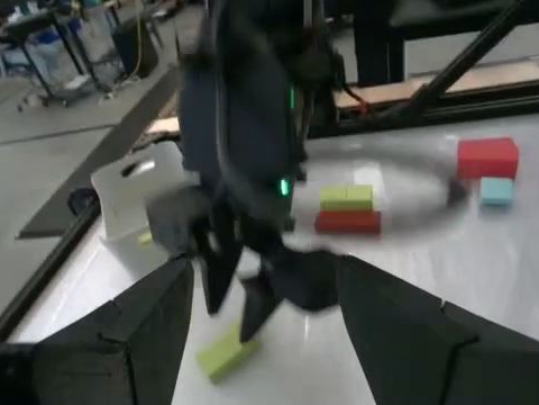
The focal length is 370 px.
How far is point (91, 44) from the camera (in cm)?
468.4
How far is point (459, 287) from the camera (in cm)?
33.9
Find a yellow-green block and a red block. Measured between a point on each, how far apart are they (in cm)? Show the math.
Yellow-green block: pixel (340, 198), depth ≈ 43.8 cm
Red block: pixel (334, 221), depth ≈ 43.4 cm
Gap in the image plane ≈ 2.8 cm
Depth gap = 43.8 − 43.4 = 0.4 cm
Straight-line distance = √(gap in the image plane² + depth gap²) = √(2.8² + 0.4²) = 2.8 cm
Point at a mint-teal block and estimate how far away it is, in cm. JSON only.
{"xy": [495, 187], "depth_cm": 40.4}
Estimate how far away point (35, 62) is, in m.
4.417
